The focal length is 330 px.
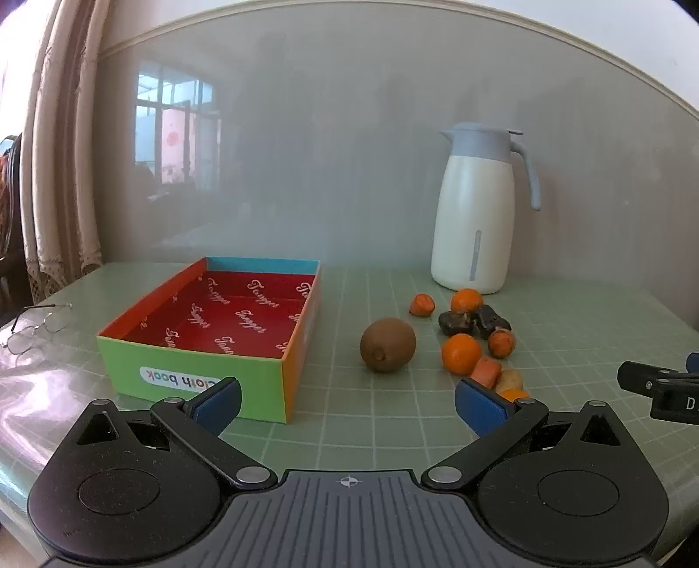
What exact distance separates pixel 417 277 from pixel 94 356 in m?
0.50

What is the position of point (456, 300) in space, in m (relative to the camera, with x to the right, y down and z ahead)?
(0.133, -0.001, 0.387)

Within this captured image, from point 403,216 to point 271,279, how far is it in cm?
27.9

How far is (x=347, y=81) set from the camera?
48.8cm

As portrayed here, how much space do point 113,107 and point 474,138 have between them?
0.76 metres

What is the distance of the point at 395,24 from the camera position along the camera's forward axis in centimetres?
43.5

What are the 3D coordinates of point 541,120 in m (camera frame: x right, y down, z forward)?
(0.372, -0.350, 0.477)

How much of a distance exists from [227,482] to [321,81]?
2.012 feet

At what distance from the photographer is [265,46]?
0.46m

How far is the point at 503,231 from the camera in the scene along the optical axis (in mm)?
448

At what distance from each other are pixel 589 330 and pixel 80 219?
3.220ft

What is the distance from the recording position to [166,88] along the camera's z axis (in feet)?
1.62

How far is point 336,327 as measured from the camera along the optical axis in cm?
37.7

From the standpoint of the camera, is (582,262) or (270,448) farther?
(582,262)

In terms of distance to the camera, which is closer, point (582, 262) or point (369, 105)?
point (369, 105)

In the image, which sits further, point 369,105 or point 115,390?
point 369,105

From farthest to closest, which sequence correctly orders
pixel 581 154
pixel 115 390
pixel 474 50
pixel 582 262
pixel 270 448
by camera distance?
pixel 582 262 → pixel 581 154 → pixel 474 50 → pixel 115 390 → pixel 270 448

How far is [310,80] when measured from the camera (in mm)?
491

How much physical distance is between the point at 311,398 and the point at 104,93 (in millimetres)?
827

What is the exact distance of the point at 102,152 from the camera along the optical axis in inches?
21.46

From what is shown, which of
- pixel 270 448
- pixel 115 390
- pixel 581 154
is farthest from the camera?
pixel 581 154

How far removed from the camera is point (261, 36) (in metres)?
0.46

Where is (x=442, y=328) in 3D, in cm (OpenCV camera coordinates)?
(10.8, 3.0, 36.2)
